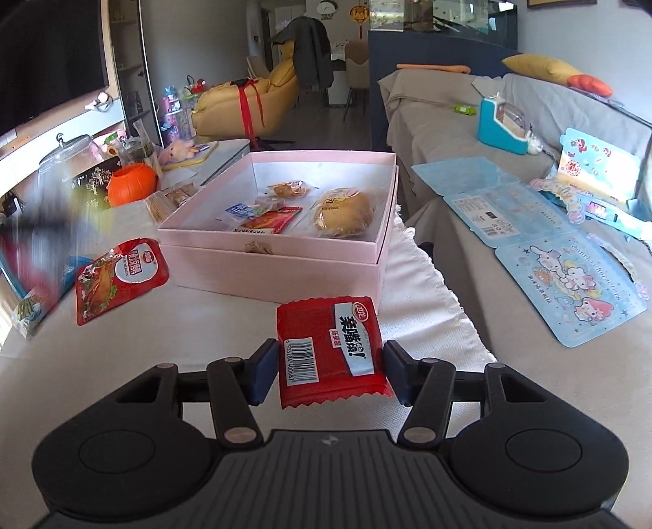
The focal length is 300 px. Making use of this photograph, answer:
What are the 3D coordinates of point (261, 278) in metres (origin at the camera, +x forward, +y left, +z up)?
(0.238, 0.055, -0.003)

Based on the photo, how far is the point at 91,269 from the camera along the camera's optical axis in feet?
0.948

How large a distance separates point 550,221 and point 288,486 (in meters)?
0.605

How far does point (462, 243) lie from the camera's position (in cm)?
46.2

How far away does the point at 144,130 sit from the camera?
0.743 m

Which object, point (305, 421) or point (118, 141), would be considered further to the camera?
point (118, 141)

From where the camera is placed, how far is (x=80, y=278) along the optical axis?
277mm

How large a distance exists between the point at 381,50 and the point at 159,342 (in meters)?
1.868

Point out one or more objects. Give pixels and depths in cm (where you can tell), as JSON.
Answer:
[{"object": "red snack packet", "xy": [326, 334], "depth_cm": 12.6}, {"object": "green-blue packet", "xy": [29, 313]}, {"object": "grey-covered sofa", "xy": [448, 122], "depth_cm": 104.5}, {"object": "small pastry", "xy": [287, 190], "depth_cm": 37.9}, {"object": "open pink box", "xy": [277, 252], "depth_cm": 21.9}, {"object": "blue-white packet", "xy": [241, 210], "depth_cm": 32.9}]

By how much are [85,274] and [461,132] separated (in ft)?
3.660

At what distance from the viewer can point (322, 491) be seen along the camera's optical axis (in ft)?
0.136

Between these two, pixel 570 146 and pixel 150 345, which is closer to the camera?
pixel 150 345

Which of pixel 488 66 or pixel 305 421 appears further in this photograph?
pixel 488 66

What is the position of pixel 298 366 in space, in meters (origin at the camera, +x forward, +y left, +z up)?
(0.116, 0.013, -0.036)

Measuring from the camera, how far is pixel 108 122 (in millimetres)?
1672

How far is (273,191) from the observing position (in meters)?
0.384

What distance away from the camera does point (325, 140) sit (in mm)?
2343

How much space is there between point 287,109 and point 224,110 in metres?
0.427
